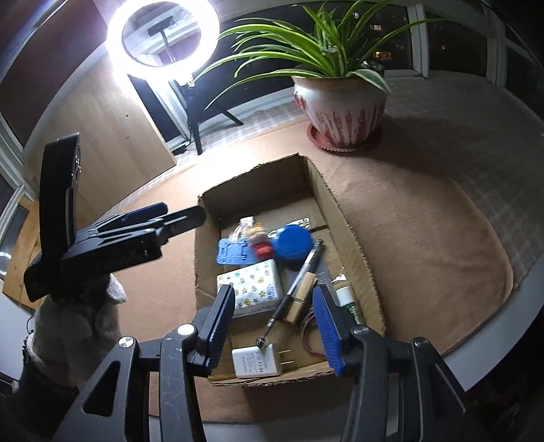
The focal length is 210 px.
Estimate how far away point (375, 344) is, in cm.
6.5
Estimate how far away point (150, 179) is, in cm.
53.4
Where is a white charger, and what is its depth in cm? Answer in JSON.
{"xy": [255, 362], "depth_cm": 18.7}
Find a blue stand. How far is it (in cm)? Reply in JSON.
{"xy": [235, 252], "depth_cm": 27.1}
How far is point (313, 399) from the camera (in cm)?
17.3
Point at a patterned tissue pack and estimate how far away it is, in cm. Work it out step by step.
Position in the image: (252, 286)
Edge pixels: (243, 267), (257, 313)
Apparent size = sqrt((257 - 243)^2 + (313 - 267)^2) = 48 px
Physical size: about 5.6 cm
Depth = focal length * physical size / apparent size = 210 * 5.6 / 48 = 24.5 cm
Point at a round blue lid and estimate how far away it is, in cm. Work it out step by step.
Position in the image: (294, 243)
Edge pixels: (277, 233), (308, 253)
Apparent size = sqrt((308 - 277)^2 + (253 - 233)^2) = 37 px
Physical size: about 4.6 cm
Depth = focal length * physical size / apparent size = 210 * 4.6 / 37 = 26.1 cm
